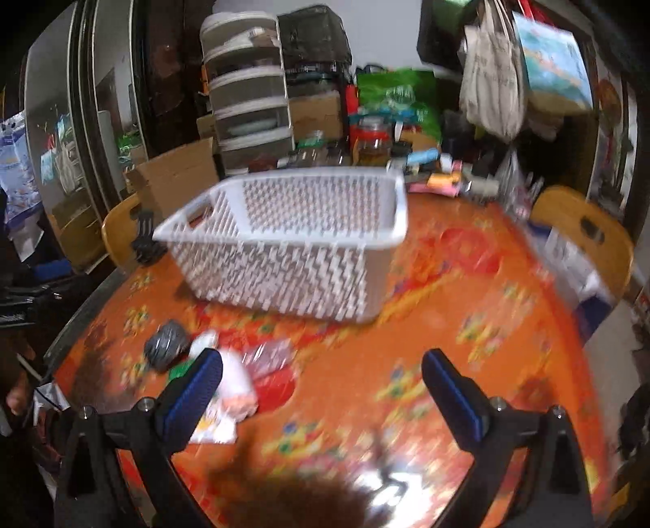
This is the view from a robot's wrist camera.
[request] Camera-to-pixel (410, 179) range? I need it in inches.
[reply] 23.7 inches
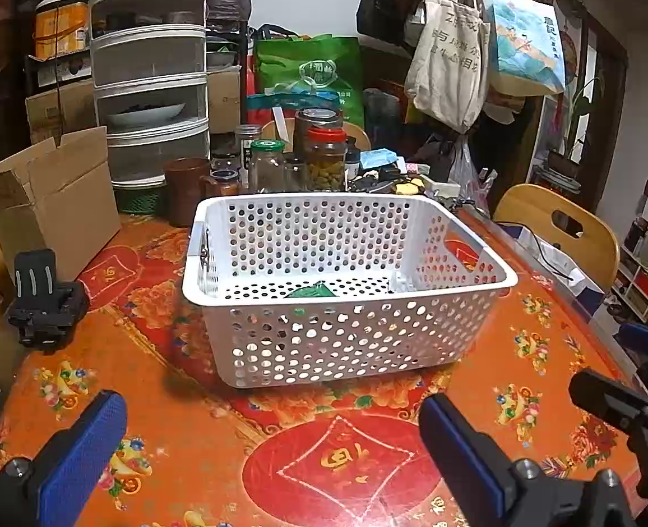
[request] Camera-to-pixel (302, 105) range? I need it in inches.
[reply] 43.1 inches
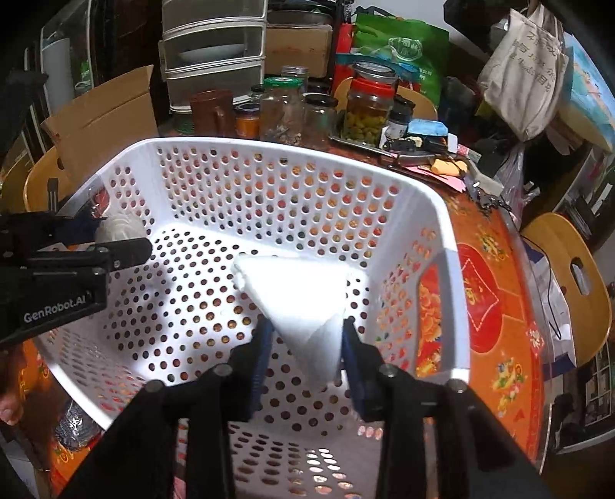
[request] Camera-to-pixel (305, 200) range? I need it in inches.
[reply] 8.4 inches
